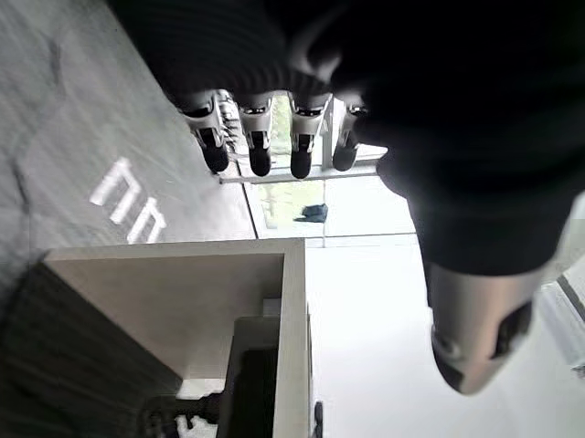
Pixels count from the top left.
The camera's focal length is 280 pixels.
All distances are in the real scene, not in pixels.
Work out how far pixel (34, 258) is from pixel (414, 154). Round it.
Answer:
Approximately 102cm.
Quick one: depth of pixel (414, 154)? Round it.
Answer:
Close to 5cm.
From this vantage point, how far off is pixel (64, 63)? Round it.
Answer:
About 84cm from the camera.
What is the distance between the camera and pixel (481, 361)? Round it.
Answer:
That's 8cm.
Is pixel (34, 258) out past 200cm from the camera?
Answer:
nope
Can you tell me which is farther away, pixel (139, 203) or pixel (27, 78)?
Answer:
Probably pixel (139, 203).
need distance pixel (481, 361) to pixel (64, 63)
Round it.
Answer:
approx 119cm
